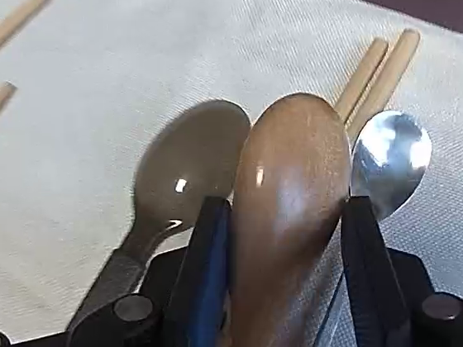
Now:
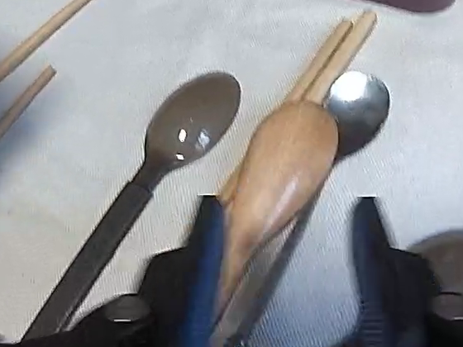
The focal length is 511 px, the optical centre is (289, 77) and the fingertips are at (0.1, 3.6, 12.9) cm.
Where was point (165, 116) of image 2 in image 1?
[157, 160]
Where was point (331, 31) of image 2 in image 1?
[363, 54]
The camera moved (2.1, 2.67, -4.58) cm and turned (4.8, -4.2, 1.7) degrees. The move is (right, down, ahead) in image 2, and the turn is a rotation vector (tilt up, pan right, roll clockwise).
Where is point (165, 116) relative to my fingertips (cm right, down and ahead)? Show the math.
Match in image 1: (157, 160)
Lens distortion: small
Corrected for the turn = (157, 160) rotated by (-4.8, 4.2, -1.7) degrees = (197, 206)
Parallax in y = 206 − 116 = 90 px
Pixels from centre = 206 − 77 = 129 px
Depth = (focal length × move down − pixels from centre × move ahead) / parallax = (511 × 2.67 − 129 × (-4.58)) / 90 = (1364.37 − (-590.82)) / 90 = 1955.19 / 90 = 21.7 cm
Right of the camera = (x − centre x) × depth / focal length = (165 − 289) × 21.7 / 511 = -5.3 cm
Down from the camera = (y − centre y) × depth / focal length = (116 − 77) × 21.7 / 511 = 1.7 cm
From the fingertips = (right, down, depth) − fingertips = (-5.3, 1.7, 21.7) − (0.1, 3.6, 12.9) = (-5.4, -1.9, 8.8) cm
Is that point where the fingertips would close? no
